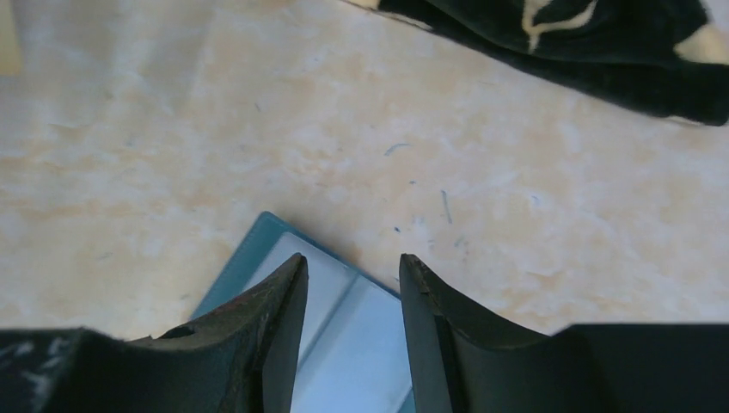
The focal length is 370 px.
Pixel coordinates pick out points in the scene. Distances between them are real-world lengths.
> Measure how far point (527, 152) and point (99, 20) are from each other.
33.2 cm
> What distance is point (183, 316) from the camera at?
24.6 cm
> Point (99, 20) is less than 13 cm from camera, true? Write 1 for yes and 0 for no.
0
